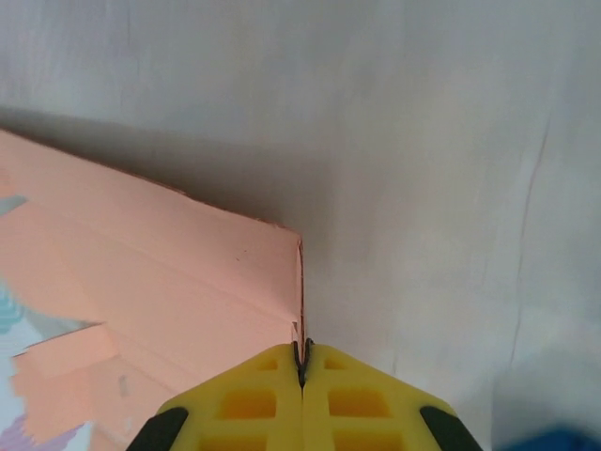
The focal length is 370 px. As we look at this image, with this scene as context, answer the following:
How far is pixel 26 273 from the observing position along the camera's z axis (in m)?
0.217

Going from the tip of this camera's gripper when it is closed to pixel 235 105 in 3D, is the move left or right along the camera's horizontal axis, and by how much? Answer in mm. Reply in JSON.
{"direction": "left", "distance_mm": 17}

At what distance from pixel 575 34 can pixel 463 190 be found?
34 millimetres

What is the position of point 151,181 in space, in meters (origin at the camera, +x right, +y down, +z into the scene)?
(-0.050, -0.015, 0.126)

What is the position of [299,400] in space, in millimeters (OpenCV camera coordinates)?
(1, 30, 64)

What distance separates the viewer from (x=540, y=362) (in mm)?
105

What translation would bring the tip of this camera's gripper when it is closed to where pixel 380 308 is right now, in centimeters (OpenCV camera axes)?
(2.6, -0.9, 2.7)

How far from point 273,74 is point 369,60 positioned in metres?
0.023

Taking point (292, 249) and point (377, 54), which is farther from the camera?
point (292, 249)

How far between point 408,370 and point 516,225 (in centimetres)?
7.5

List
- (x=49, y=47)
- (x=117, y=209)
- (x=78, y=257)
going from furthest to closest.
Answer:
(x=78, y=257)
(x=117, y=209)
(x=49, y=47)

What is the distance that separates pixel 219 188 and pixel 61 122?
6.5 centimetres

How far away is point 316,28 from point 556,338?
0.099 metres

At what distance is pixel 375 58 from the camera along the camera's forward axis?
0.073 metres

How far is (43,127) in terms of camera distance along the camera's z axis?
13.5 cm

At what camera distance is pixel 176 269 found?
0.152 m

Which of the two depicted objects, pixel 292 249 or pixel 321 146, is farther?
pixel 292 249

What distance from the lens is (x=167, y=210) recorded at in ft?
0.432

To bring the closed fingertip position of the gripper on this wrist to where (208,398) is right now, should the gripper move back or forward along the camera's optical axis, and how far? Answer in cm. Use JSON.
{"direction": "back", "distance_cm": 2.8}

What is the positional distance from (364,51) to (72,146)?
0.114 meters

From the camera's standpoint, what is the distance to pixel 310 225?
110 millimetres

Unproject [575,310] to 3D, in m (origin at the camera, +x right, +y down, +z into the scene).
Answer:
(0.069, 0.021, 0.090)

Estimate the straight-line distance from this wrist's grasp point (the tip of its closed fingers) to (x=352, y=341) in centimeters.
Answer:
5.0

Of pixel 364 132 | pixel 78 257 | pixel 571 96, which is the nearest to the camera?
pixel 571 96

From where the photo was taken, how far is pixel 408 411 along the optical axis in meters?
0.060

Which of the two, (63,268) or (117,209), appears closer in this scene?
(117,209)

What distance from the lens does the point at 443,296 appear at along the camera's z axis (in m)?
0.105
